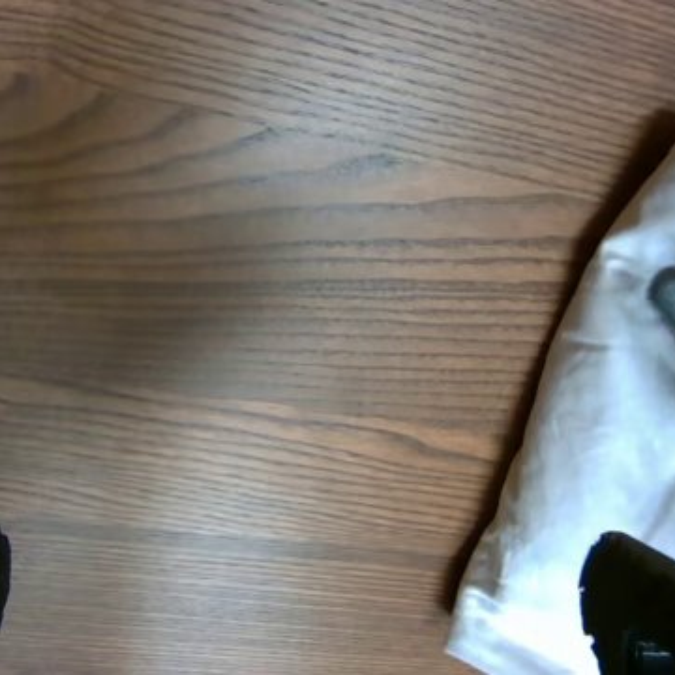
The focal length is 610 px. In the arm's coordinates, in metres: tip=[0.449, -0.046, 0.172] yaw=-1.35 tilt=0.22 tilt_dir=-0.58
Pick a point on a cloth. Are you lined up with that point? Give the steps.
Cloth: pixel (649, 462)
Going straight down, the gripper lands at: (232, 294)
Offset right in the picture: about 0.191 m
Offset up in the picture: about -0.078 m
Picture right, in the arm's axes = (cos(yaw), sin(yaw)) = (cos(-1.35), sin(-1.35)) = (0.219, -0.976)
Picture up, in the arm's axes = (-sin(yaw), cos(yaw)) = (0.976, 0.219)
Move = offset right * picture right + offset up * picture up = 0.191 * (0.219, -0.976) + (-0.078) * (0.976, 0.219) = (-0.034, -0.203) m
New position = tip + move = (0.449, -0.046) + (-0.034, -0.203) = (0.415, -0.249) m
Distance to move = sqrt((-0.034)^2 + (-0.203)^2) = 0.206 m
Lined up (within 0.02 m)? 0.206 >= 0.02, so no
